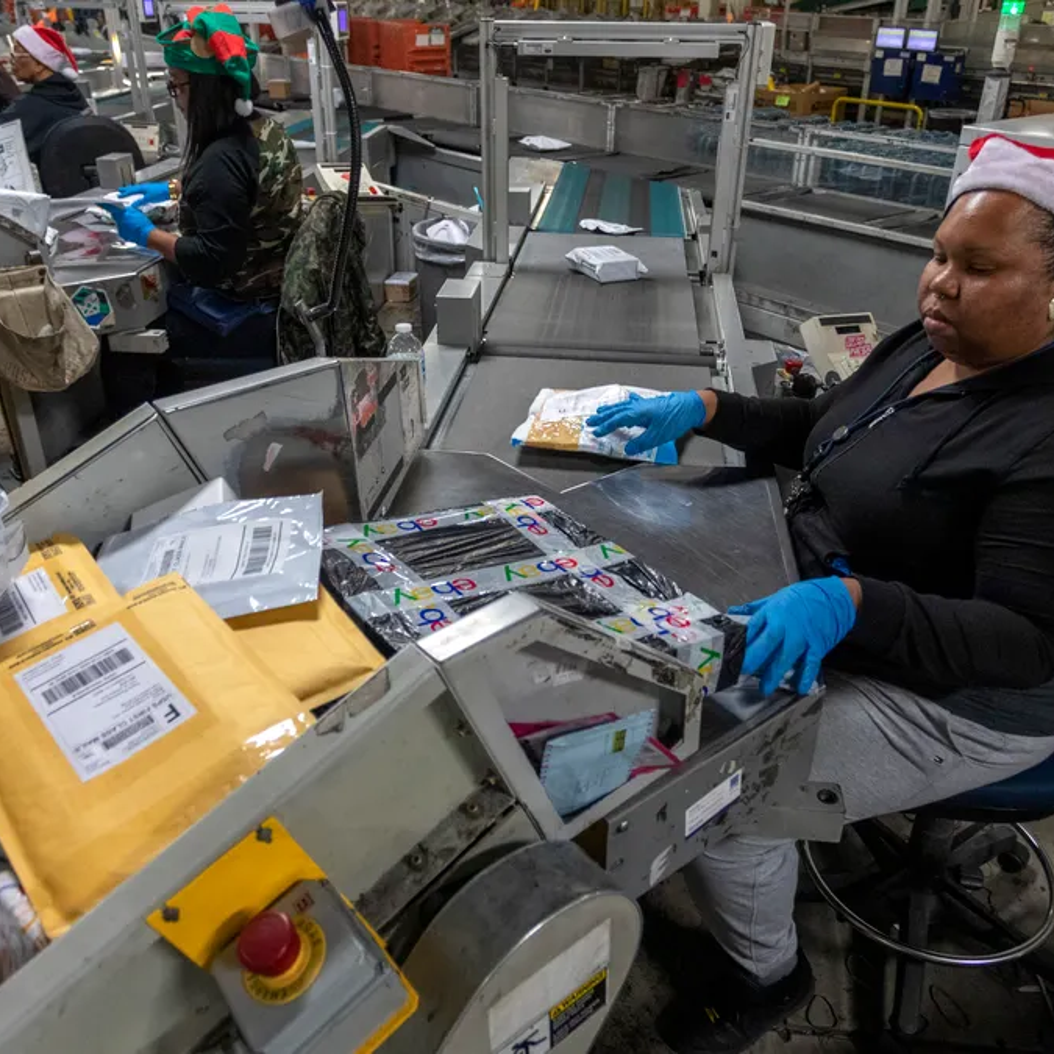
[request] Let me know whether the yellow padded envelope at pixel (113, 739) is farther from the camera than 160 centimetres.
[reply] No
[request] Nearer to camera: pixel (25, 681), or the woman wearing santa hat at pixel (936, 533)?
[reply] Pixel (25, 681)
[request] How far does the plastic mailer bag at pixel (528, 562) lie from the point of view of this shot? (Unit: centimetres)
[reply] About 129.9 centimetres
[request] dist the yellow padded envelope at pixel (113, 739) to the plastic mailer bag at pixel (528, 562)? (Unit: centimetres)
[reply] About 52.5 centimetres
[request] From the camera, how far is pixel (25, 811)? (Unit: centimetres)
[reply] About 93.7 centimetres
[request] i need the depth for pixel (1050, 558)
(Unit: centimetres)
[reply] About 125.1 centimetres
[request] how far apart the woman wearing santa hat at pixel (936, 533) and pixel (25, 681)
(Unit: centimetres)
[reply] About 105.9 centimetres
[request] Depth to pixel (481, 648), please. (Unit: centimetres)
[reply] About 91.4 centimetres
